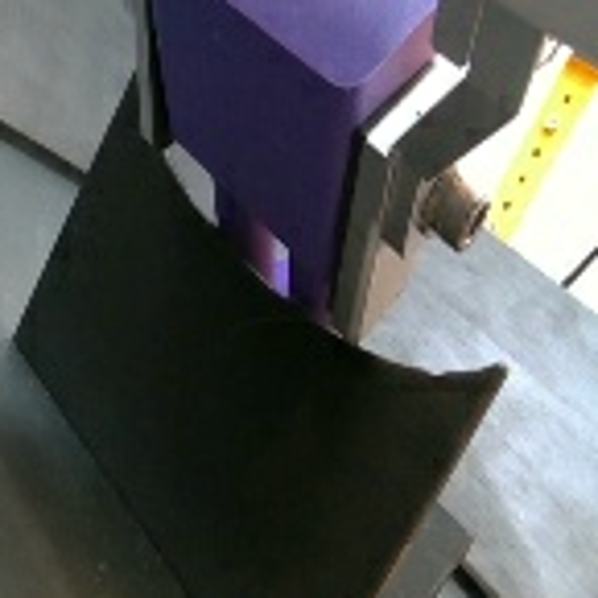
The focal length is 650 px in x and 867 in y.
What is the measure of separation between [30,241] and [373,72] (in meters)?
0.213

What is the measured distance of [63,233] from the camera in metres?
0.190

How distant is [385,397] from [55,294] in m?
0.103

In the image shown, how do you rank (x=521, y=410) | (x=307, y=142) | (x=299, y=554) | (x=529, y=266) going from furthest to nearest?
(x=529, y=266)
(x=521, y=410)
(x=299, y=554)
(x=307, y=142)

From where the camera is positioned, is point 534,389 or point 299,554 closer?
point 299,554

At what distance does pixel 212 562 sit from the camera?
0.153m

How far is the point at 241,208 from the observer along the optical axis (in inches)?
6.31

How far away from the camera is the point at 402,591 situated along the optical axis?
21.5 centimetres

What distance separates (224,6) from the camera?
11.7cm

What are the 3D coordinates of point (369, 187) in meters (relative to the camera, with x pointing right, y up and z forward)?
(0.012, 0.015, 0.117)

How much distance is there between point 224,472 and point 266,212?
0.049 meters

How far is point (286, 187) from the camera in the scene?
13.3 cm

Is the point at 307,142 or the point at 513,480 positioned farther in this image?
the point at 513,480

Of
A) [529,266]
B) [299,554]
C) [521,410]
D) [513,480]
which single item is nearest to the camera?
[299,554]

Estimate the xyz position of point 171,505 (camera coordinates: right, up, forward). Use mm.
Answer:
(-32, -39, 160)

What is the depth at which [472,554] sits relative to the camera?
13.63 inches

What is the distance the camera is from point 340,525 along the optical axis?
0.142 metres

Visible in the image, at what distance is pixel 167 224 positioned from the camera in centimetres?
17.3

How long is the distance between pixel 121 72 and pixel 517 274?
1.043 feet

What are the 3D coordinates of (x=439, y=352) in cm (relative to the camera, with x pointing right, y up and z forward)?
(8.8, -2.6, 42.5)

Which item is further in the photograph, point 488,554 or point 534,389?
point 534,389

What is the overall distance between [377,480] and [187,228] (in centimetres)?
7.0

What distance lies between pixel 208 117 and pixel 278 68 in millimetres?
29
